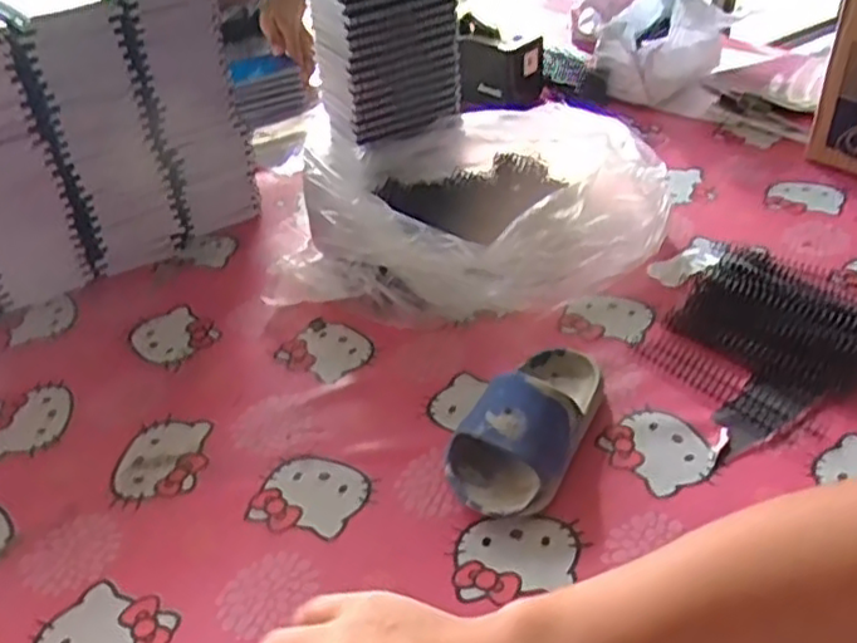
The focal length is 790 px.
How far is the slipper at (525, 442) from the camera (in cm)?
59.6
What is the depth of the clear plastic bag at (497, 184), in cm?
80.4
